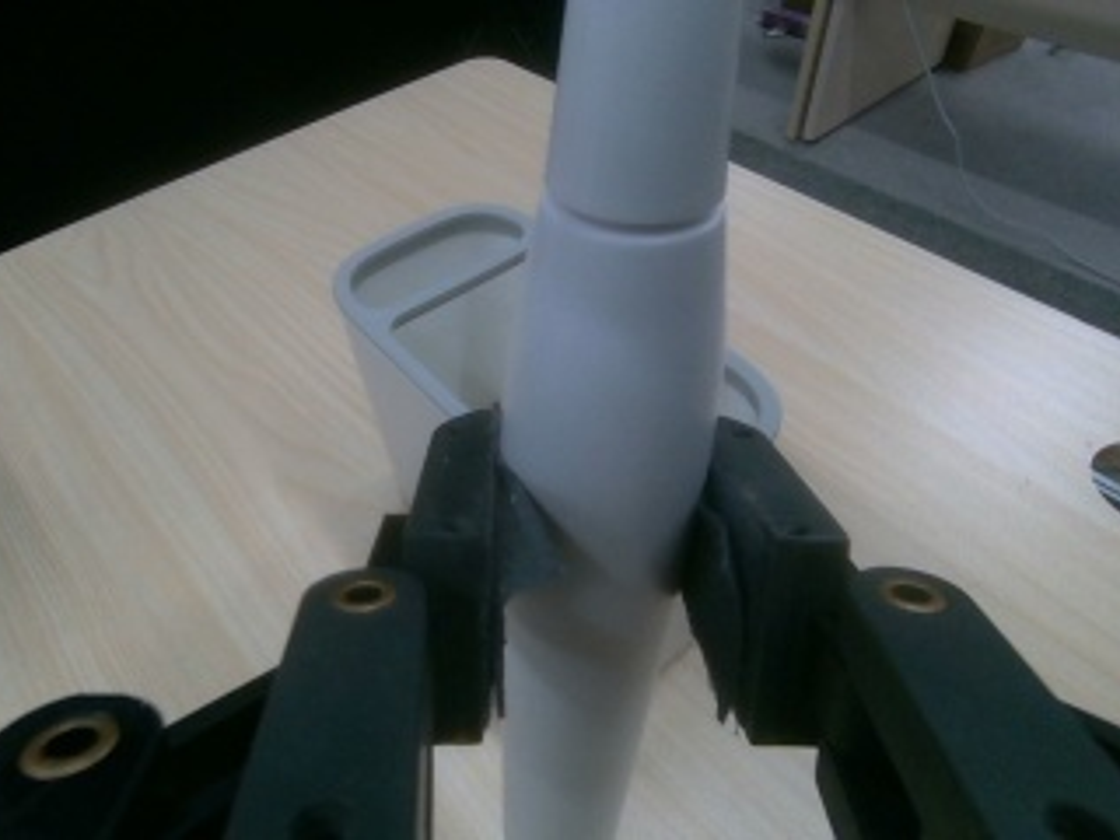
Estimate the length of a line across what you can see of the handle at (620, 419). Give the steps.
Actual size ≈ 2.4 cm
Endpoints: (501, 405), (713, 430)
Size in pixels = √((713 − 501)² + (430 − 405)²) = 213 px
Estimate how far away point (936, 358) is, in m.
0.377
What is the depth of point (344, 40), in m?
1.052
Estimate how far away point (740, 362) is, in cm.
21.9
